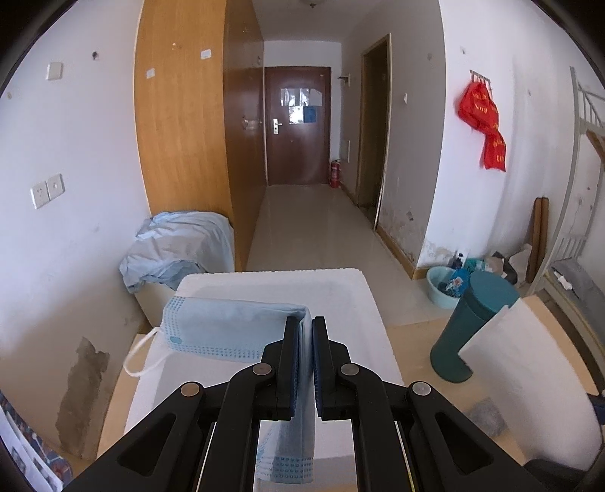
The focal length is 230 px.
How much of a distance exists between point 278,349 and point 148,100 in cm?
154.0

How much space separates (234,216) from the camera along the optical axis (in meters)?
1.400

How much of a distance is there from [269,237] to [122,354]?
5.305 feet

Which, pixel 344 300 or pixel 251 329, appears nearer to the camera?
pixel 251 329

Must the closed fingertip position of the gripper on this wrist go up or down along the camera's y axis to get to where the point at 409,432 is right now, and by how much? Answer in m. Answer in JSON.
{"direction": "down", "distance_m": 0.017}

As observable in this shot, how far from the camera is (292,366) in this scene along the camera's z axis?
81 millimetres

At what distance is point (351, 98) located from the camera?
8.072ft

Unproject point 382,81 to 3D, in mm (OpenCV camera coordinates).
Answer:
(882, -2045, 1920)

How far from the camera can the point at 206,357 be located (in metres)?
0.137

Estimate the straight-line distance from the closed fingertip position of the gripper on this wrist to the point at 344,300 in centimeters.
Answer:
6.7

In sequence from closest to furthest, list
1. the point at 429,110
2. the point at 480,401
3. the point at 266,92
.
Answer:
the point at 480,401
the point at 429,110
the point at 266,92

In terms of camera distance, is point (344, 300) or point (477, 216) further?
point (477, 216)

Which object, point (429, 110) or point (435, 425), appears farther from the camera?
point (429, 110)

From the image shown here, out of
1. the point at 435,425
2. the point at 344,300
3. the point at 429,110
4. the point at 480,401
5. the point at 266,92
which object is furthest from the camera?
the point at 266,92

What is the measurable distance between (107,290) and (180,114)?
1.009m

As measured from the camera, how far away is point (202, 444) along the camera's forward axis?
5.0cm

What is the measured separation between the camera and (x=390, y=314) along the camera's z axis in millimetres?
1362

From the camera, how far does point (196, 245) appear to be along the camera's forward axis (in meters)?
1.057

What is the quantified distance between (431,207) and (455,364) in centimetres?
133.7

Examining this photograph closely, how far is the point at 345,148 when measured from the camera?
3.071 metres

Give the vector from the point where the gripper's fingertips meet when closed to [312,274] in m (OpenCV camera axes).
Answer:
(0.008, -0.025, 0.081)

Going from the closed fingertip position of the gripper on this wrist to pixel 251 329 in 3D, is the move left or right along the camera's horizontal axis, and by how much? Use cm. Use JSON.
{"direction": "left", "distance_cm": 2.8}

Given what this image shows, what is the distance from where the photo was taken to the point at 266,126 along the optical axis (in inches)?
123.41

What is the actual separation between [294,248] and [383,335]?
186.3 centimetres

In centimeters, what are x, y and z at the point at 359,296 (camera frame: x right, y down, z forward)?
(4.6, 2.7, 19.0)

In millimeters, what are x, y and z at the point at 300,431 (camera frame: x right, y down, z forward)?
(-2, 76, 85)

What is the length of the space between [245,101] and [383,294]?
1888mm
